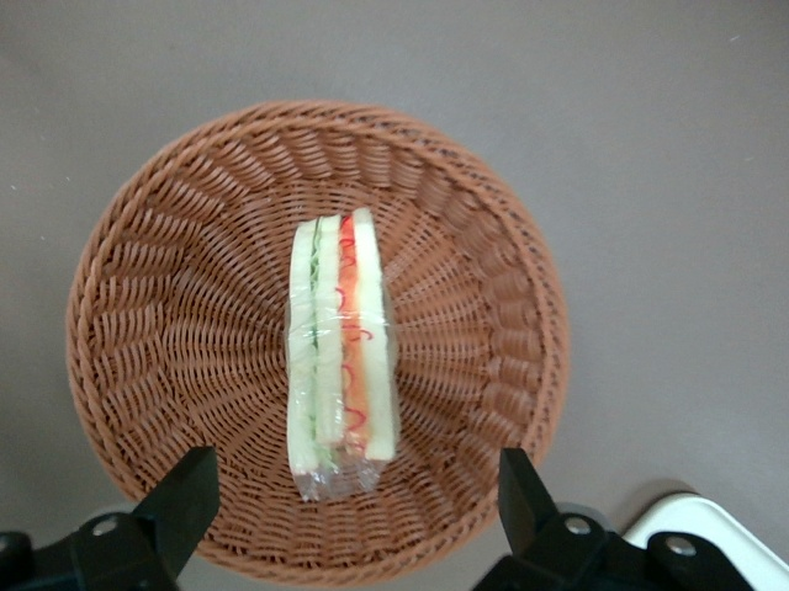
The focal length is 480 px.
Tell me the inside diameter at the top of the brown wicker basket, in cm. 27
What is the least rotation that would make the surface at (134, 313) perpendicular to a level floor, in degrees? 29
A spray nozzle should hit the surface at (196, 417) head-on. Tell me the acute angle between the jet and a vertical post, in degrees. 7
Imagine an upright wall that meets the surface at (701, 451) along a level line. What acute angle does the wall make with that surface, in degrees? 90
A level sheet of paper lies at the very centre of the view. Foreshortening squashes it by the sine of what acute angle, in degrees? 83
